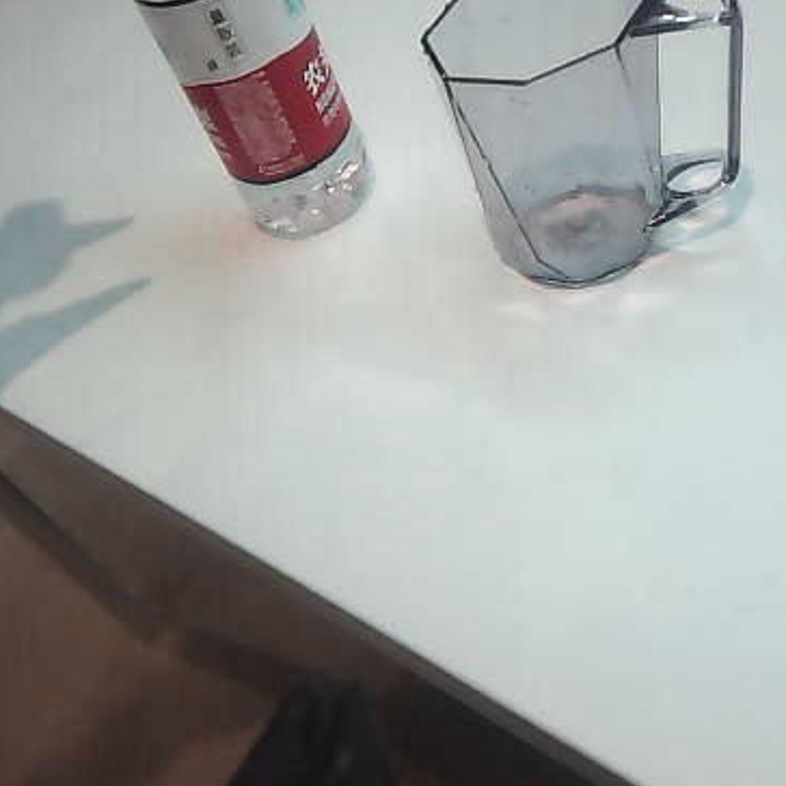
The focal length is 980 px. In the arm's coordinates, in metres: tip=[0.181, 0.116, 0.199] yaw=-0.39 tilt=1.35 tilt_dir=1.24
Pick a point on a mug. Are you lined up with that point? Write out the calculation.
Mug: at (575, 204)
Spot straight below the gripper: below the image
Offset right in the image ≈ 0.025 m
Offset up in the image ≈ 0.250 m
Image right, in the arm's axes = (cos(yaw), sin(yaw)) = (cos(-0.39), sin(-0.39)) = (0.925, -0.380)
Image up, in the arm's axes = (-sin(yaw), cos(yaw)) = (0.380, 0.925)
Move = offset right × image right + offset up × image up = 0.025 × (0.925, -0.380) + 0.250 × (0.380, 0.925) = (0.118, 0.222) m
Goal = tip + move = (0.181, 0.116) + (0.118, 0.222) = (0.299, 0.338) m
Distance to move = √(0.118² + 0.222²) = 0.251 m
Lined up (within 0.02 m)? 0.251 ≥ 0.02, so no
